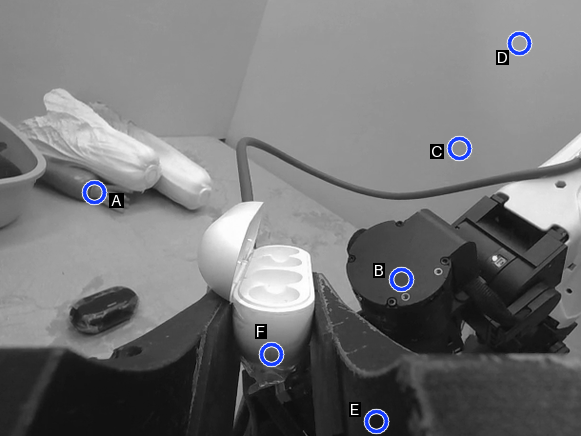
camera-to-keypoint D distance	24.8 inches
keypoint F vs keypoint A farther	Keypoint A
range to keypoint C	28.2 inches
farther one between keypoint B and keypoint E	Keypoint B
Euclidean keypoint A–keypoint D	28.9 inches
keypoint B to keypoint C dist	24.2 inches
